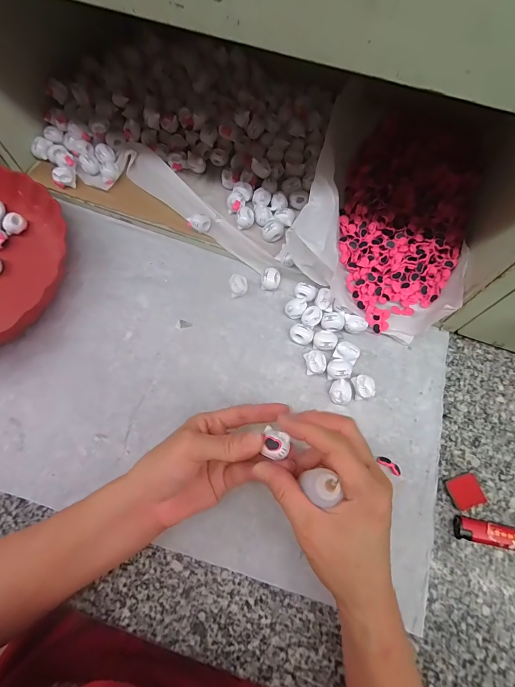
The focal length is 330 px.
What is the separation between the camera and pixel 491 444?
34.3 centimetres

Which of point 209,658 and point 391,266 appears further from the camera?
point 391,266

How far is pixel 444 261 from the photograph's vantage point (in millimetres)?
382

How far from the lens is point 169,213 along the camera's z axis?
414 millimetres

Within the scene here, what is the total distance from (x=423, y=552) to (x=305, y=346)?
222 millimetres

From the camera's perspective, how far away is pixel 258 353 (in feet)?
1.23

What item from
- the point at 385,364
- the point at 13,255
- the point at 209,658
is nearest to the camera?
the point at 209,658

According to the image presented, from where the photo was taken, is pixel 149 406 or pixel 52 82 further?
pixel 52 82

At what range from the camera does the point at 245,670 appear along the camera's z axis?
275mm

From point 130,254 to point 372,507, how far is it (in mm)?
373

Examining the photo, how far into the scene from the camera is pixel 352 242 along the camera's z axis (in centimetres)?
38.5

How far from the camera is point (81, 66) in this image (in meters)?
0.44

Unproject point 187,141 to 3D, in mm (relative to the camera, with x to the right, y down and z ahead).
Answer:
(-93, -269, 445)

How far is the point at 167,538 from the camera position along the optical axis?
30.7cm

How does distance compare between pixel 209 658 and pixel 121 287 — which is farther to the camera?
pixel 121 287

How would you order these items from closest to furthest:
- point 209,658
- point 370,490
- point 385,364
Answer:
point 370,490 → point 209,658 → point 385,364

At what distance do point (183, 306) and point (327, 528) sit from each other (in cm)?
27.5

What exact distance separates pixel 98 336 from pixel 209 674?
14.13 inches

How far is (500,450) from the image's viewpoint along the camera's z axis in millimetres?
341

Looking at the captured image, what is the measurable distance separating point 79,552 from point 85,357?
194 mm

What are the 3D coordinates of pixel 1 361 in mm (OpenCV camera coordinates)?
(-277, 19, 362)

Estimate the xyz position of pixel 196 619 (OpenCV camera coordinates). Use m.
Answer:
(-0.052, 0.235, 0.286)

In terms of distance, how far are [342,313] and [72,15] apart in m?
0.49
